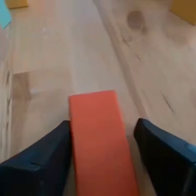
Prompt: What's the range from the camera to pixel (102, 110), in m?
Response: 0.086 metres.

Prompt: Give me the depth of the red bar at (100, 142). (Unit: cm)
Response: 7.9 centimetres or so.

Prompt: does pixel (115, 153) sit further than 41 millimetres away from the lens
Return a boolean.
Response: true

